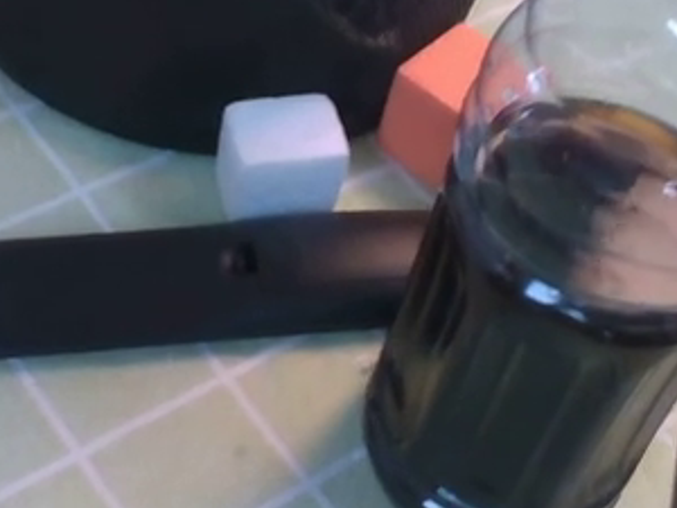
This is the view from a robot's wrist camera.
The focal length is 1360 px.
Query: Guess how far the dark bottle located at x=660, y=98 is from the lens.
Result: 24.2 cm
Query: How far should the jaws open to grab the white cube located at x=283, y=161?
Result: 3.8 cm
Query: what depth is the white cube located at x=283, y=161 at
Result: 39.0 cm
